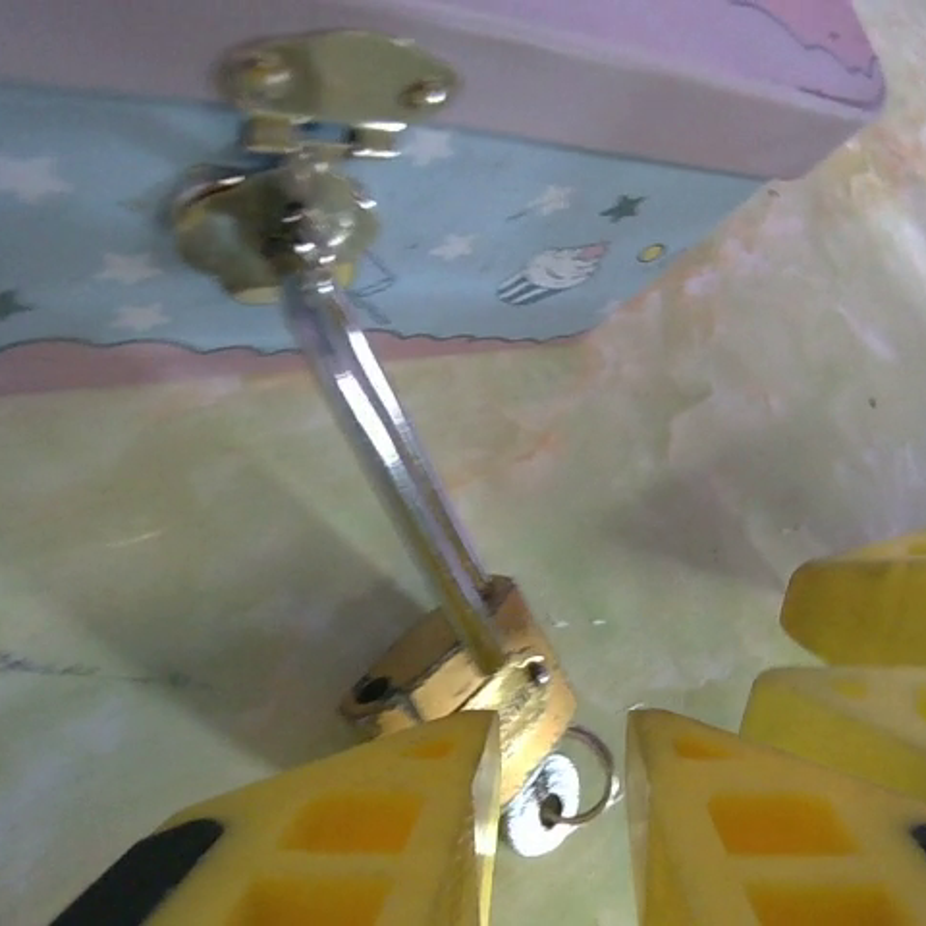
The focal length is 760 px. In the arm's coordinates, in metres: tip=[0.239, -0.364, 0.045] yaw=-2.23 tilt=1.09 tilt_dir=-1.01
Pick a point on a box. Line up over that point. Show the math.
Box: pixel (606, 130)
Going straight down, the gripper lands at: (510, 713)
Gap right in the picture: about -0.016 m, ignoring height (the point only appears right of the landing spot because of the viewpoint)
Gap up in the picture: about 0.058 m
Picture right, in the arm's axes = (cos(yaw), sin(yaw)) = (cos(-2.23), sin(-2.23)) = (-0.612, -0.790)
Picture up, in the arm's axes = (-sin(yaw), cos(yaw)) = (0.790, -0.612)
Move = gap right * picture right + gap up * picture up = -0.016 * (-0.612, -0.790) + 0.058 * (0.790, -0.612) = (0.056, -0.023) m
Goal = tip + move = (0.239, -0.364) + (0.056, -0.023) = (0.295, -0.387) m
Distance to move = sqrt(0.056^2 + (-0.023)^2) = 0.061 m
Already lined up (within 0.02 m)? 0.061 >= 0.02, so no
